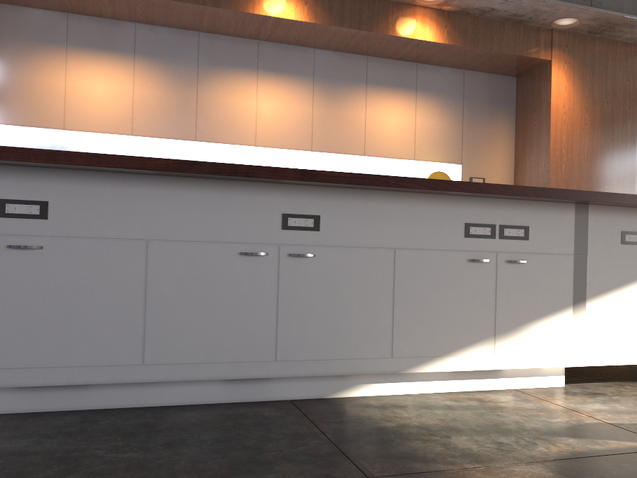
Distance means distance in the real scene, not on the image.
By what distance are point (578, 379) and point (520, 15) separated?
331cm

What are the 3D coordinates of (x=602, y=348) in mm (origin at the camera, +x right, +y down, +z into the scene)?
(1420, 547, 2999)

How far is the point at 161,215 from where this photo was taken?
246 cm

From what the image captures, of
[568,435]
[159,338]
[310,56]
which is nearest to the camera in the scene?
[568,435]

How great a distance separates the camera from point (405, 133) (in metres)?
5.63

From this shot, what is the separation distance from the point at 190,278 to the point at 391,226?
0.88 metres

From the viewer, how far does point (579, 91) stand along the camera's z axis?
5.49m

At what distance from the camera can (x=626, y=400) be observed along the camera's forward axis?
8.83 ft

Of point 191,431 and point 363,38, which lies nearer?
point 191,431

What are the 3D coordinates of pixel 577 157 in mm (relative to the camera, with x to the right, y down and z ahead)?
(2331, -736, 5462)

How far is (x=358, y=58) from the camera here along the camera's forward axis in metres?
5.52

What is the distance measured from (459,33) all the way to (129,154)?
2924mm

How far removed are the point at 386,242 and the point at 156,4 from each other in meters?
3.00

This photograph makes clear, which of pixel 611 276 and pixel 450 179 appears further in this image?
pixel 450 179

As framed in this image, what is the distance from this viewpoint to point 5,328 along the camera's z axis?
231 cm

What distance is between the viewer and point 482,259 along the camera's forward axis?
9.21ft

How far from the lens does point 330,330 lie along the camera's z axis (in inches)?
103

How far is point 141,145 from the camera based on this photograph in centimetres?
525

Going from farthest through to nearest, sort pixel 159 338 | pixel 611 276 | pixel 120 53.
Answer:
pixel 120 53 → pixel 611 276 → pixel 159 338

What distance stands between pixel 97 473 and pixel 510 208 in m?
2.06

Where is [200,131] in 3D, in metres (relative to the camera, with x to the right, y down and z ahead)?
(-0.96, -0.87, 5.14)

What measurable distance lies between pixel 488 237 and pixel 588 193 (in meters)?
0.53
